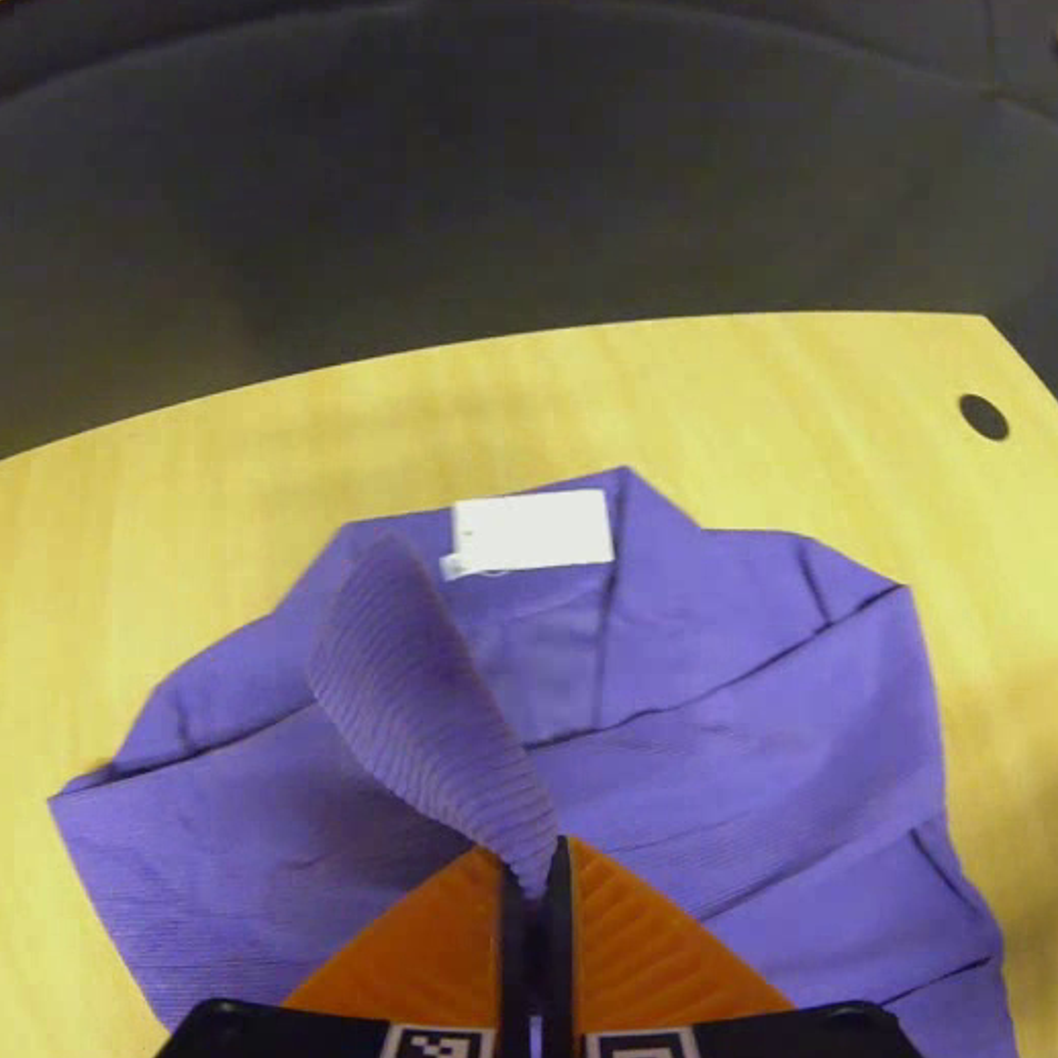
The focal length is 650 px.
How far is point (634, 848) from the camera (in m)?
0.31
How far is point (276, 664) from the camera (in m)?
0.36
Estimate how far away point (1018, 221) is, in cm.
30.5
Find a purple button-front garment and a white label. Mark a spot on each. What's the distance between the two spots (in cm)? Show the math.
Purple button-front garment: at (705, 670), depth ≈ 35.7 cm
White label: at (523, 532), depth ≈ 39.5 cm
Difference across the image ≈ 13.8 cm
Depth difference = 39.5 − 35.7 = 3.8 cm
Distance = √(difference across the image² + depth difference²) = √(13.8² + 3.8²) = 14.3 cm
